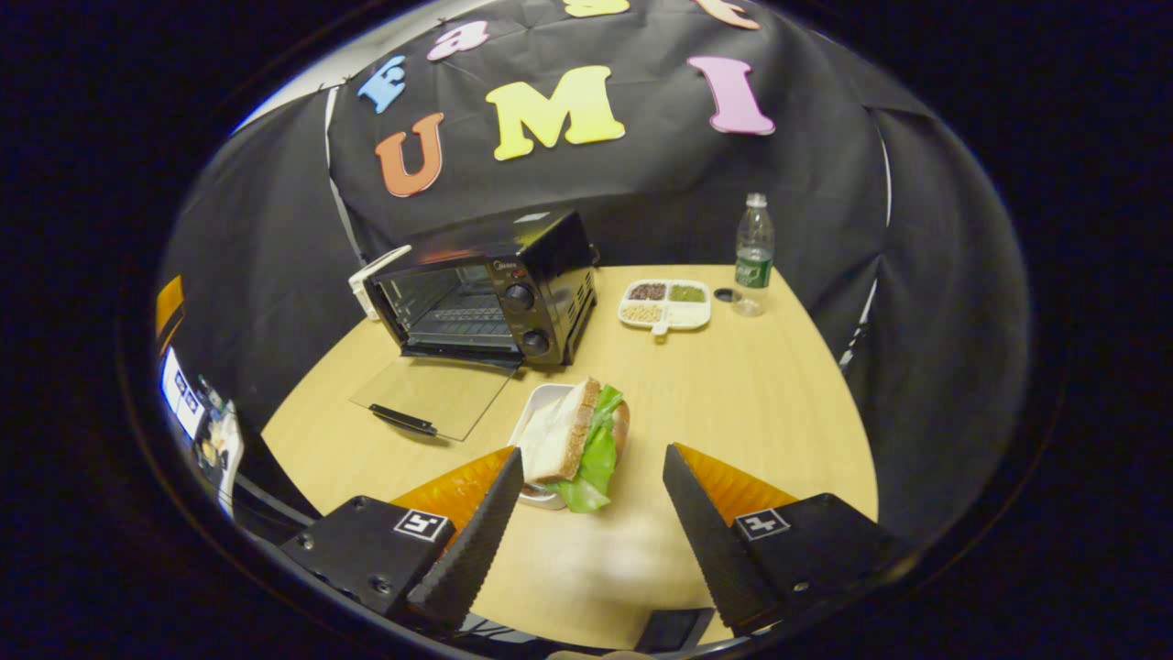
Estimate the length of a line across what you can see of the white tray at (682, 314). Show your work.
Real size: about 15.6 cm
Edges: (619, 307), (710, 307)
Size in the image = 710 - 619 = 91 px
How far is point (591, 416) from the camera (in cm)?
21.5
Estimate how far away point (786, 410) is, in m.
0.272
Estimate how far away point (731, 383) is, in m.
0.329
